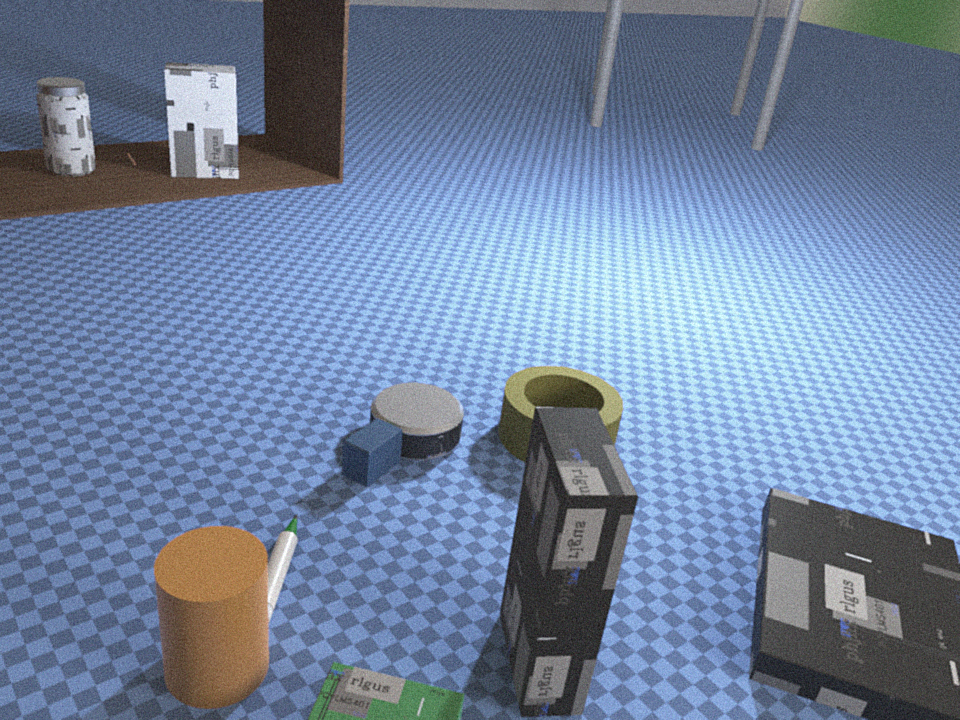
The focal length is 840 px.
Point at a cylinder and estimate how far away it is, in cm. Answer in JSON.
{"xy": [213, 615], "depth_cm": 47.0}
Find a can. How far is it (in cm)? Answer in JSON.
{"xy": [421, 418], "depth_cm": 74.4}
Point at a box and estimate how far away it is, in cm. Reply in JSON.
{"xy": [564, 558], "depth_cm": 46.2}
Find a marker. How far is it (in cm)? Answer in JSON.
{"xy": [280, 562], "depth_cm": 60.0}
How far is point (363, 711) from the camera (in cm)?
48.4
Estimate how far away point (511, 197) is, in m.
1.436
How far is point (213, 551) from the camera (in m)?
0.498
